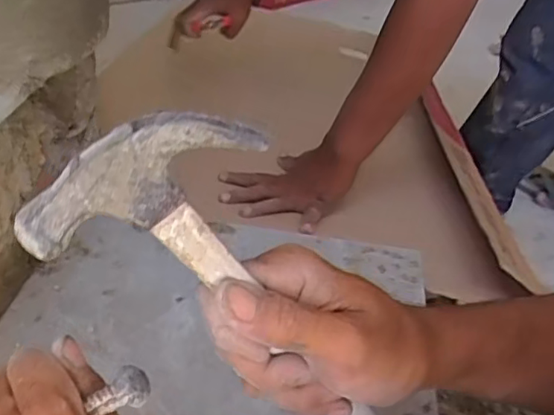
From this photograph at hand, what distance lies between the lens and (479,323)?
1.064 feet

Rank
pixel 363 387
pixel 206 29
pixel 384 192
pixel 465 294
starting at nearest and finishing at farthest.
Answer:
pixel 363 387, pixel 465 294, pixel 384 192, pixel 206 29

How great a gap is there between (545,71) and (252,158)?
0.79m

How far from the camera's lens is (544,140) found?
42.79 inches

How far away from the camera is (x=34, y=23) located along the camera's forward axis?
0.44 m

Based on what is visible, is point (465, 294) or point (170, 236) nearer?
point (170, 236)

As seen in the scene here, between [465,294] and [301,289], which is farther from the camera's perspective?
[465,294]

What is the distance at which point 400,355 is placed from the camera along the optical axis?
0.28 m

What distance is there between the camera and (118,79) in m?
1.39

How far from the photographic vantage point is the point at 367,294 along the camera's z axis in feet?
0.95

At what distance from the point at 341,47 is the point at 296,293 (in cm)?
114.2

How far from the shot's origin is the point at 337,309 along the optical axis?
0.28 m

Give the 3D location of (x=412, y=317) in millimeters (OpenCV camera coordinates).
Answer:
(68, 56, 305)

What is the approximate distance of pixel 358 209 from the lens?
729mm

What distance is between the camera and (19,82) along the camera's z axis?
17.94 inches

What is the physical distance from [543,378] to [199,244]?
223mm

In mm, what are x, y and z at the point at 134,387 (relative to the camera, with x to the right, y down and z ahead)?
(-63, 80, 249)

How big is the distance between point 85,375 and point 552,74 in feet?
2.99

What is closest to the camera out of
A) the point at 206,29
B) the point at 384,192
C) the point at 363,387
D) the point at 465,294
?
the point at 363,387

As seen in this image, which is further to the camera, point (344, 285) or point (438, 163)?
point (438, 163)

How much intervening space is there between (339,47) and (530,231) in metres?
0.56

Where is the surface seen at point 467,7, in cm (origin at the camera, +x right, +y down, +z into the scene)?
(20.0, -21.2, 67.4)

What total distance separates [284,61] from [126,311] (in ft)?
2.94
